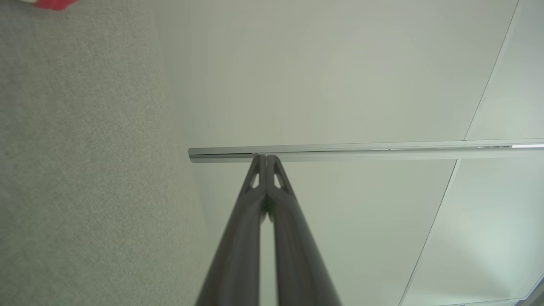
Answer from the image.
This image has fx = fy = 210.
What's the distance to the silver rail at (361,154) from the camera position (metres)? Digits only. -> 0.685
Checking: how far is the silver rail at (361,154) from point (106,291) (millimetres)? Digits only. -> 683
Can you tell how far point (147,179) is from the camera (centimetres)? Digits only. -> 26.0
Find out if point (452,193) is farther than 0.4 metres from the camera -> yes
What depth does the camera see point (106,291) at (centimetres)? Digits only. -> 18.5
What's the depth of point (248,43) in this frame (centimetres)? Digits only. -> 59.3
